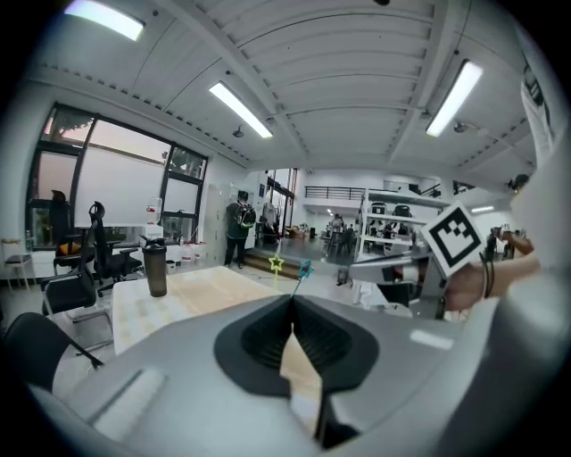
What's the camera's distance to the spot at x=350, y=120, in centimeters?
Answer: 172.7
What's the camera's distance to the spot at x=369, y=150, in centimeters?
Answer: 245.6
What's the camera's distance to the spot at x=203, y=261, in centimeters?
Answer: 265.6
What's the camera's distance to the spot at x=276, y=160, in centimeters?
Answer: 341.3
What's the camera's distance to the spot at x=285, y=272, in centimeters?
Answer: 265.7
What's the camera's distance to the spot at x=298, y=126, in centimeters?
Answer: 209.2
